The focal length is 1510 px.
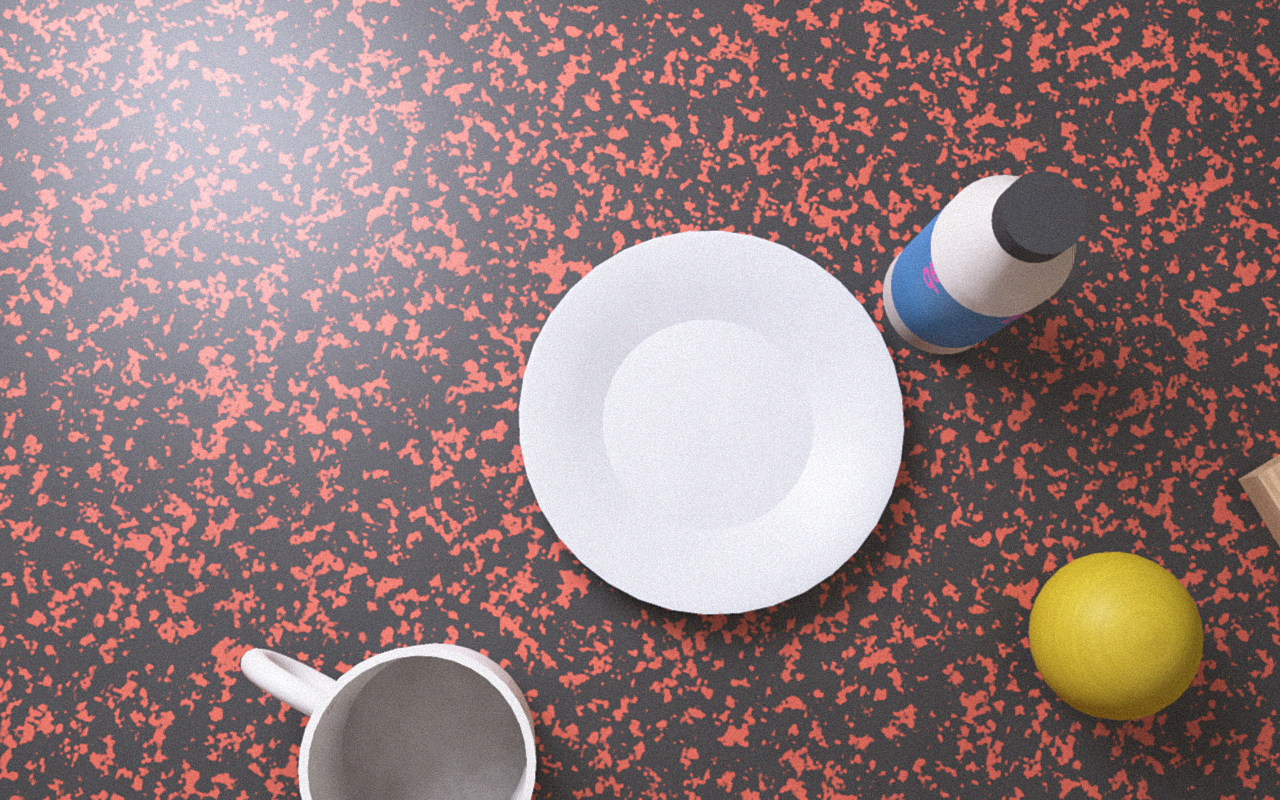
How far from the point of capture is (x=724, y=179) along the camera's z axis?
2.154ft

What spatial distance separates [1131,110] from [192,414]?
43.1 cm

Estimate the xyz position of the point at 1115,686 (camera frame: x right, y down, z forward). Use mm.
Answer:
(182, 110, 576)

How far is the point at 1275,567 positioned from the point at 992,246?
0.22 m

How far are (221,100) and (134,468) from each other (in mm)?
161

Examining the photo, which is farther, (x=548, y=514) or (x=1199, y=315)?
(x=1199, y=315)

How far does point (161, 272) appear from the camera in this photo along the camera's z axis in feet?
2.08

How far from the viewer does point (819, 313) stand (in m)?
0.64

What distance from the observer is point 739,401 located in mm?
638

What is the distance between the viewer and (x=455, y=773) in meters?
0.61

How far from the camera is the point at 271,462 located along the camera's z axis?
624mm

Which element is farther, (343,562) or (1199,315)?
(1199,315)

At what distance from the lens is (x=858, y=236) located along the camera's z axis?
65.7 cm

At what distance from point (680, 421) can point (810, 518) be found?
6.8 centimetres

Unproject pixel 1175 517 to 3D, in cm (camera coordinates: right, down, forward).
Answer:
(23.0, 5.1, 64.8)

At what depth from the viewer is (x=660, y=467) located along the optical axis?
0.63 meters
